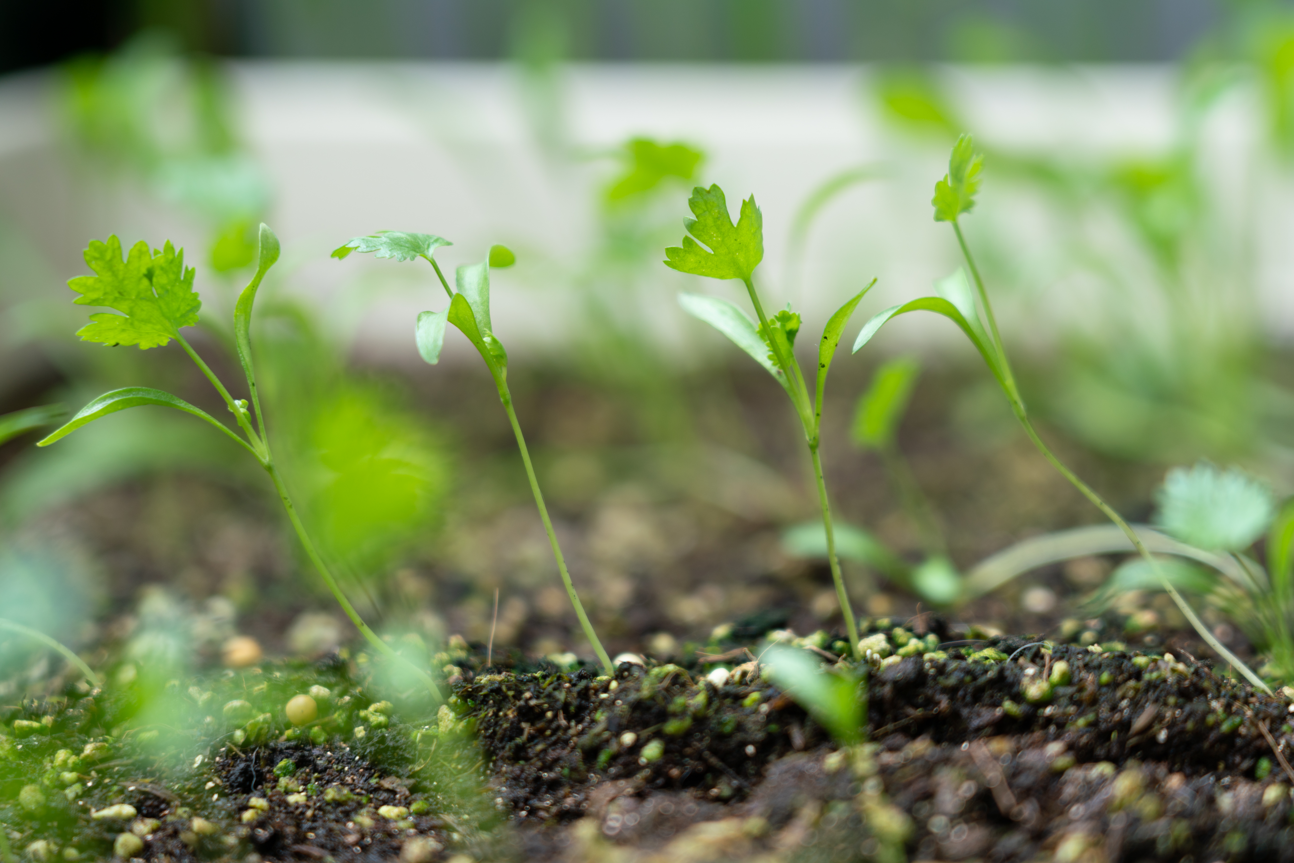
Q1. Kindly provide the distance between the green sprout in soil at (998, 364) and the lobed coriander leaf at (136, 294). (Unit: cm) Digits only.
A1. 7.8

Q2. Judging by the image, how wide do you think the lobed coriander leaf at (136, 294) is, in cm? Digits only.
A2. 1.2

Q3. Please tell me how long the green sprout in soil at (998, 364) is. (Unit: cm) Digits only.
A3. 5.1

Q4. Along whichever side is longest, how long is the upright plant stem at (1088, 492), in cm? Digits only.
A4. 5.1

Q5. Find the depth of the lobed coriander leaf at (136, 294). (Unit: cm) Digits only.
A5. 11.9

